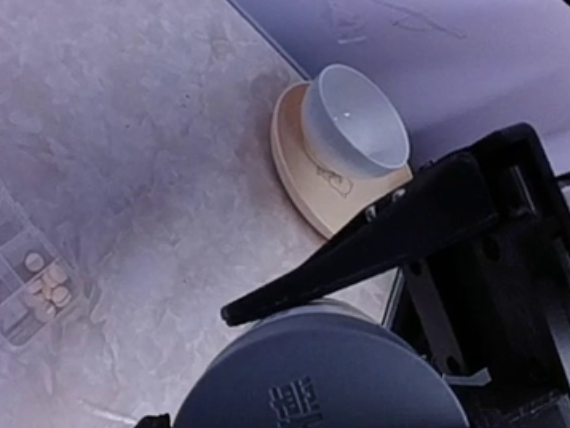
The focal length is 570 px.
Query: Quick one: depth of the spot at 435,385 in mm? Tell me briefly.
Result: Approximately 87 millimeters.
Query: Can you tell how far the spot at 232,35 is from the camera in mm? Tell me briefly.
Result: I'd estimate 569 millimeters.
Query: Okay, how far behind the spot at 265,385 does the spot at 29,323 sit in mm? Tell me briefly.
Result: 219 millimeters more distance.
Query: Tell me how far it is between the spot at 265,385 and the spot at 110,181. (in mm) Tell me briefly.
Result: Somewhere around 330 millimeters.
Query: For this image, determine the depth of the spot at 238,270. (in mm) Tell me briefly.
Result: The depth is 433 millimeters.
Query: ok so the spot at 393,58 and the spot at 110,181, which one is further away from the camera in this shot
Tell me briefly.
Result: Looks like the spot at 393,58.
Query: Any idea how far the spot at 393,58 is from the spot at 232,35 in mm? Tell me briefly.
Result: It comes to 208 millimeters.
